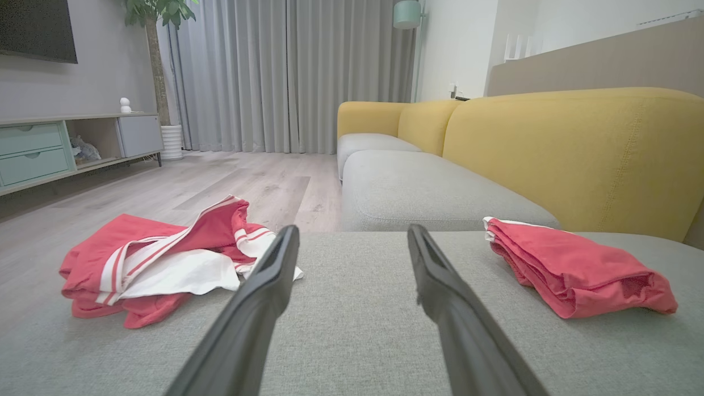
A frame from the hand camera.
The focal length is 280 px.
**What's the camera's distance to the folded garment at (573,267)? Roughly is fine.**
291 mm

**Camera distance of pixel (515,44)? Roughly is fine.**
1741 mm

**What is the depth value of the TV cabinet at (51,148)? Roughly is fine.**
1560 mm

